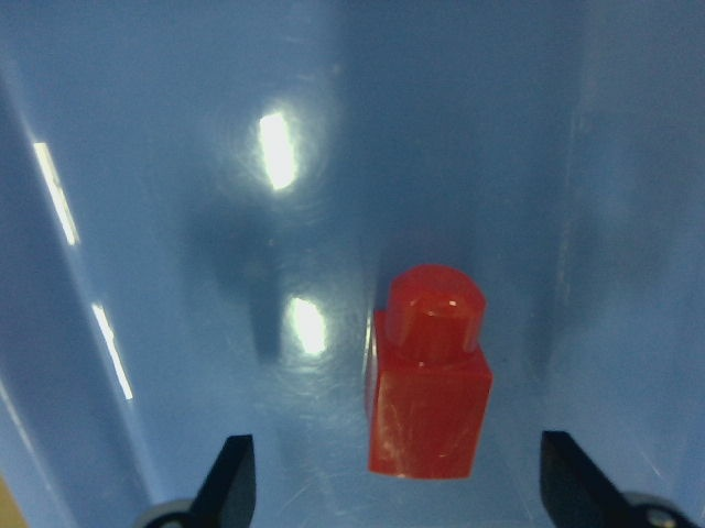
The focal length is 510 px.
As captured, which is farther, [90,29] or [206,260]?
[206,260]

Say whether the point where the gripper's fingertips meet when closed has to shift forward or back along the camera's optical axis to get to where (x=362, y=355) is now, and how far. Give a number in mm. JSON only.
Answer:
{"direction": "forward", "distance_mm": 31}

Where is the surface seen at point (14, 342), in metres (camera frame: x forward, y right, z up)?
(0.161, -0.107, -0.024)

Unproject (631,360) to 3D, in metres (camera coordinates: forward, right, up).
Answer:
(0.195, 0.105, -0.036)

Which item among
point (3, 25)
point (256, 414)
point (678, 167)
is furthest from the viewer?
point (256, 414)

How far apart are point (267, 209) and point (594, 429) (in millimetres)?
157

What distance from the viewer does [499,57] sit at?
0.16m

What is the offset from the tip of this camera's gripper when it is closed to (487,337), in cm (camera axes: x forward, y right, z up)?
(3.0, 3.7, 3.1)

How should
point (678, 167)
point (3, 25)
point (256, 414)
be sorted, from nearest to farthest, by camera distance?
point (3, 25)
point (678, 167)
point (256, 414)

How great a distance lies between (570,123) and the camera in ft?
0.55

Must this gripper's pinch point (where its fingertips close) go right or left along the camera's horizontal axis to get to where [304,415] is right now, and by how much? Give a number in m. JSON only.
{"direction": "left", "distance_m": 0.033}

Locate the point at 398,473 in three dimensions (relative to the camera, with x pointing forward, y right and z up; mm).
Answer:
(164, 14, -67)

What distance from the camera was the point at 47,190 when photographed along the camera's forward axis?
16.3 centimetres

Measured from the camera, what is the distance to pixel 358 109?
0.531ft

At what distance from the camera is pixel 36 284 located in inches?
6.41

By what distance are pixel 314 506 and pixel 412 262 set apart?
0.397 feet

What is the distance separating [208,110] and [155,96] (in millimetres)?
16

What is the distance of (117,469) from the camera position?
193 millimetres

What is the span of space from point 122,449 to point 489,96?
182mm

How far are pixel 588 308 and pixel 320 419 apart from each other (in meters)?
0.11

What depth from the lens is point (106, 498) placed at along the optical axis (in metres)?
0.19

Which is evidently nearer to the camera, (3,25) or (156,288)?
(3,25)

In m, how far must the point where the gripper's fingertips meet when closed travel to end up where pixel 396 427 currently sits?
0.007

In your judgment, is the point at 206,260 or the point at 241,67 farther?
the point at 206,260

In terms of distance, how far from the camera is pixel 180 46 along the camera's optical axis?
15.3 cm

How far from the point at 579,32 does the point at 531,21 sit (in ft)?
0.05

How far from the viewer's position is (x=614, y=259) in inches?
7.11
